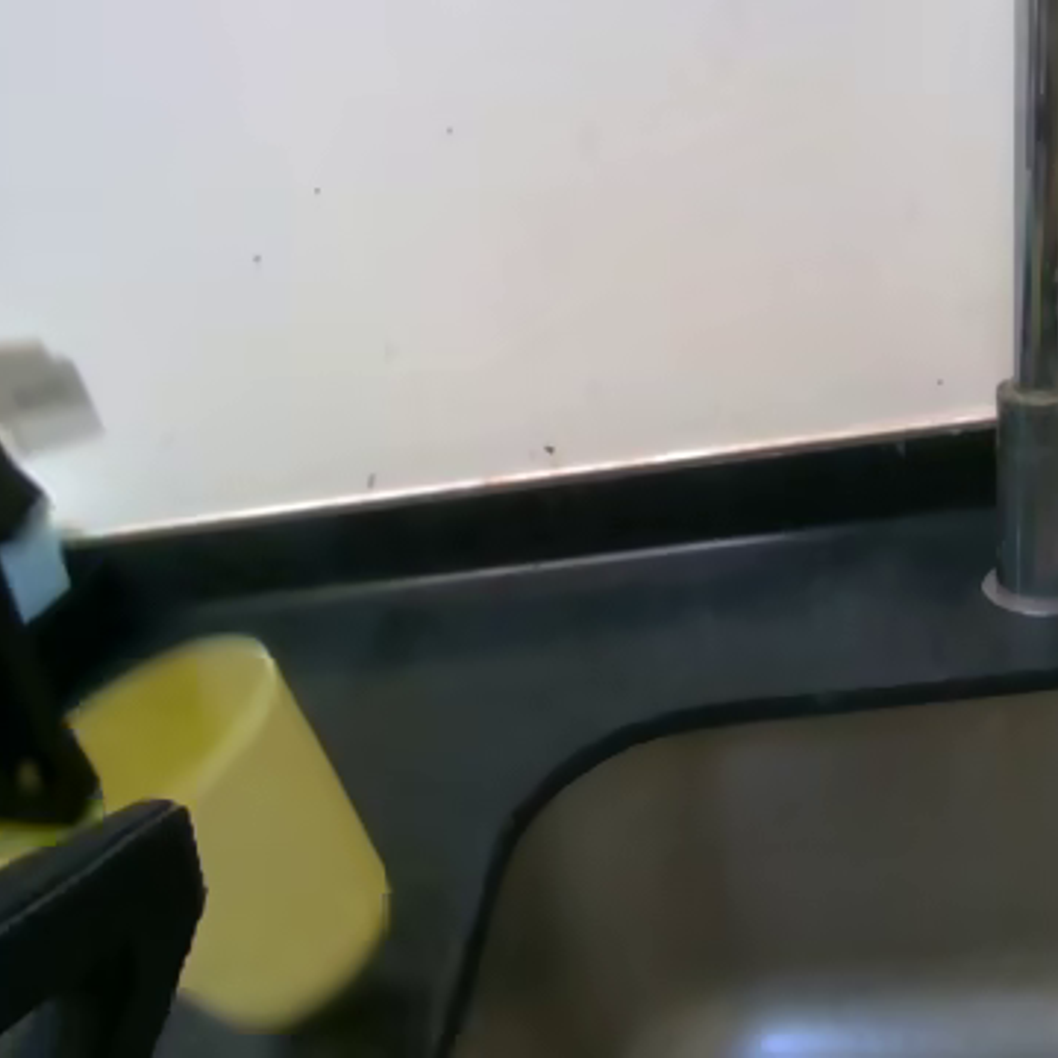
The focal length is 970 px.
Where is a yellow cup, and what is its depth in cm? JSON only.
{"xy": [192, 733], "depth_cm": 28.3}
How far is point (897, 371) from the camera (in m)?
0.47
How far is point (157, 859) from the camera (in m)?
0.09
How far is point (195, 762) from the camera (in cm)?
28.3
